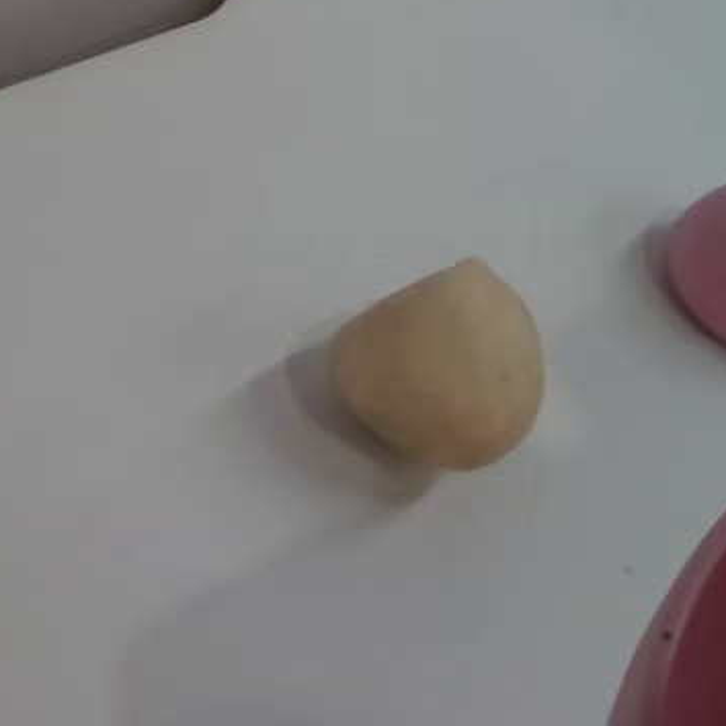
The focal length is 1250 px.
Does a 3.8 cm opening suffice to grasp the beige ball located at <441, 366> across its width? No.
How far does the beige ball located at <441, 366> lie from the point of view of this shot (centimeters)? About 31.6 cm from the camera.
